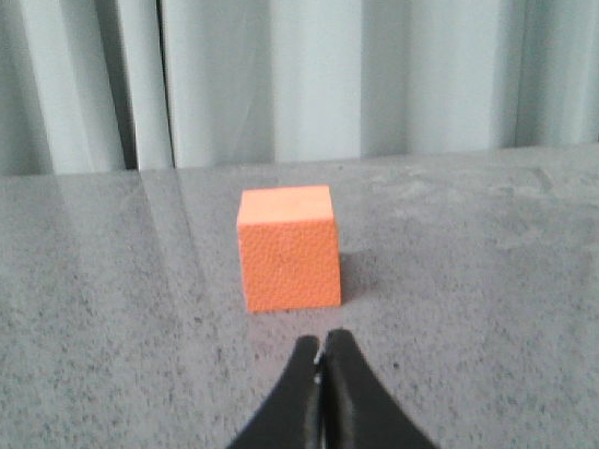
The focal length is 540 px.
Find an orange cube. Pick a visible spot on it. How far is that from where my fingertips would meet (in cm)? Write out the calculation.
Where the fingertips would meet: at (335, 374), depth ≈ 11.7 cm
Orange cube: at (288, 231), depth ≈ 31.5 cm
Forward = object depth − fingertip depth = 31.5 − 11.7 = 19.8 cm
Right of the fingertips ≈ -2.3 cm
Down from the fingertips ≈ -2.9 cm
Straight-line distance = √(forward² + right² + down²) = √(19.8² + (-2.3)² + (-2.9)²) = 20.1 cm
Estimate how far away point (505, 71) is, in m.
0.633
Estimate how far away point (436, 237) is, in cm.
42.8
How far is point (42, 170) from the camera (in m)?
0.699
